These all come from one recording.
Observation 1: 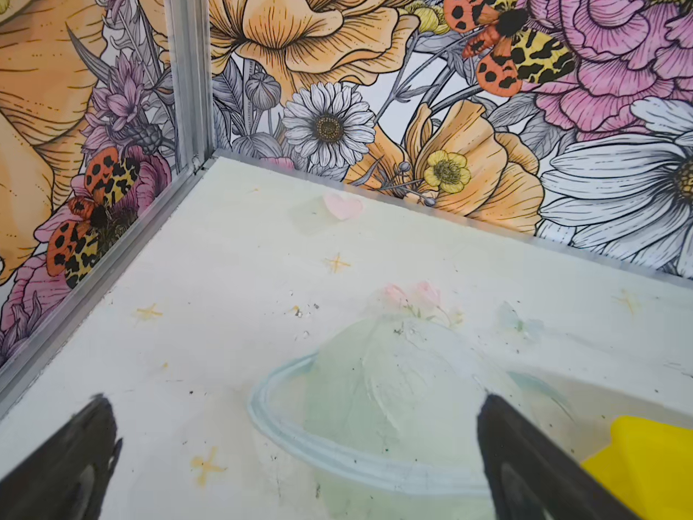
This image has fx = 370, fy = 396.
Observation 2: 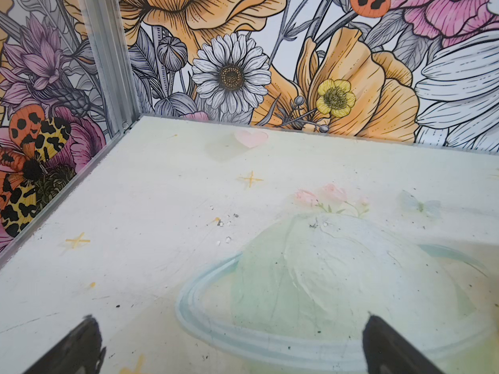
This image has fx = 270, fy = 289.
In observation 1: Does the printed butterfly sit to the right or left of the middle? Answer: right
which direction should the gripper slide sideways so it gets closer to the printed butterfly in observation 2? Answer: left
